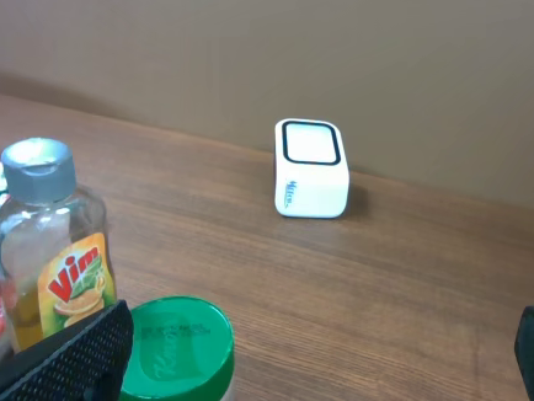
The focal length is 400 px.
The remaining forward travel before the fingers are even with the bottle at column 51, row 257 is 0.105 m.
The left/right displacement of the bottle at column 51, row 257 relative to the tool tip is 0.149 m to the left.
